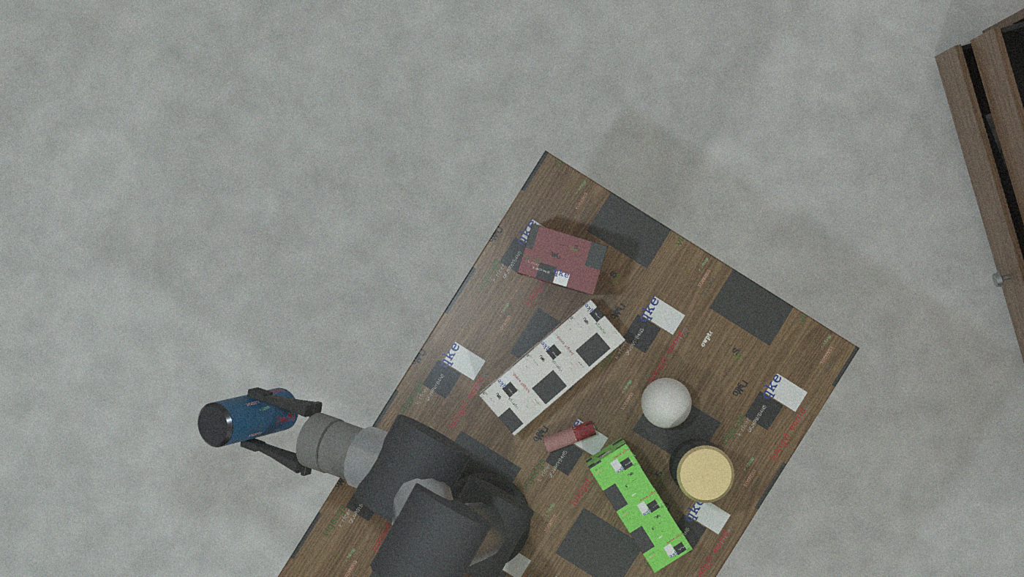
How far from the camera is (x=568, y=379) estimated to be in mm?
2109

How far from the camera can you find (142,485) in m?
2.997

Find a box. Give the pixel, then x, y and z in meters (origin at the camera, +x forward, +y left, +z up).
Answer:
(638,504), at (2.092, -0.164, -0.281)

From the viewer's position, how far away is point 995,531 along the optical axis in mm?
2997

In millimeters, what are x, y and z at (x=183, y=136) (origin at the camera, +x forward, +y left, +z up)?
(2996, 611, 282)

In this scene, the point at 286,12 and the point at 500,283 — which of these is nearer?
the point at 500,283

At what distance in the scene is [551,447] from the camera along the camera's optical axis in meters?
2.161

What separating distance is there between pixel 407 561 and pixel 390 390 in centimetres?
127.5

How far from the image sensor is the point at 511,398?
2.109m

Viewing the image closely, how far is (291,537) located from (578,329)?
109.7cm

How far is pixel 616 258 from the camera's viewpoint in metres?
2.180

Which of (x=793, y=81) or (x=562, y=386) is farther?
(x=793, y=81)

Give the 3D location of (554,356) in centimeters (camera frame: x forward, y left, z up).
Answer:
(210.9, -5.5, -8.9)

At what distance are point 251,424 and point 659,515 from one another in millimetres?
549

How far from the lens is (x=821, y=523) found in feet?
9.833

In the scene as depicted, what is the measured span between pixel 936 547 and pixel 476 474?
1208 mm

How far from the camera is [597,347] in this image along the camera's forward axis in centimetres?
210.9

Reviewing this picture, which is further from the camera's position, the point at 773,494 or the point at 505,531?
the point at 773,494
